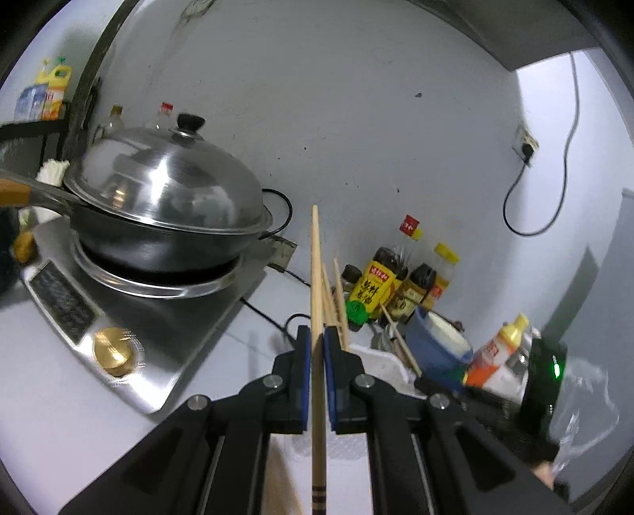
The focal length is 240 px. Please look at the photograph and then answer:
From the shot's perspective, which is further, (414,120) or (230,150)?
(230,150)

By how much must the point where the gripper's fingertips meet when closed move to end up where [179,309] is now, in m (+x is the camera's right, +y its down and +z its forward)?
(-0.144, 0.008, 0.101)

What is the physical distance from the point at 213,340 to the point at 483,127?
0.735 metres

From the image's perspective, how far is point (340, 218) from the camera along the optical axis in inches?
21.58

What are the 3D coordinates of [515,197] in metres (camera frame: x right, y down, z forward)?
(0.550, -0.198, 0.471)

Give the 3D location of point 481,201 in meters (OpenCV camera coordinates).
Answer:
(0.425, -0.176, 0.491)

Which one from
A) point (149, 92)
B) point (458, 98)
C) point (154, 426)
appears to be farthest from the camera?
point (149, 92)

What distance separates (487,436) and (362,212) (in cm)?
53.0

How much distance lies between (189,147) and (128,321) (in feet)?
0.663

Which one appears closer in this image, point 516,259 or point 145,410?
point 145,410

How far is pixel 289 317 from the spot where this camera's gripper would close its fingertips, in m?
0.331

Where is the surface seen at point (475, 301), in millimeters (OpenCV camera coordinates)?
(475, 90, 596)

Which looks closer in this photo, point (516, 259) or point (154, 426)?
point (154, 426)

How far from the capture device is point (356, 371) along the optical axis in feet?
0.292

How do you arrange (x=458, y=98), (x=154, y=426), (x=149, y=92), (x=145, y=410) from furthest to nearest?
(x=149, y=92) → (x=458, y=98) → (x=154, y=426) → (x=145, y=410)

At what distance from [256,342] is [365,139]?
463 millimetres

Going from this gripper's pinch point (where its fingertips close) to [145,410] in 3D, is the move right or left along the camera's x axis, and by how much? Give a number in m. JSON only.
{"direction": "left", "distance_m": 0.136}

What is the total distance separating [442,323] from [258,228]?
42.9 cm

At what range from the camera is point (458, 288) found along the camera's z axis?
587 millimetres

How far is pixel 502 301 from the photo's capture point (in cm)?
58.7

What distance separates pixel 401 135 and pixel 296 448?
596 millimetres

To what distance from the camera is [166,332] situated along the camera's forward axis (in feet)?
0.656

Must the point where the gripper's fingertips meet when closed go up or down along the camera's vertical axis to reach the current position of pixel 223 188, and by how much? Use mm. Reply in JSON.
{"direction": "up", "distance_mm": 127}

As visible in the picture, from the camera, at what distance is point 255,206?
0.308 meters

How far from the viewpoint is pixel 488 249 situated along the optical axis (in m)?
0.535

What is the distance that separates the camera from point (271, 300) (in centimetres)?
47.2

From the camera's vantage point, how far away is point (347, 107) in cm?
44.7
